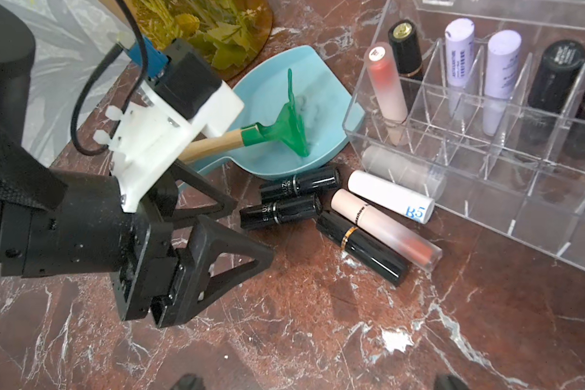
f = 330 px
Which horizontal direction in the image must a gripper holding the wooden handle go to deliver it to the pinkish-beige tube, left or right?
Answer: right
To avoid crossing, the arm entering from the image's right edge should take which object, the pinkish-beige tube or the wooden handle?
Answer: the pinkish-beige tube
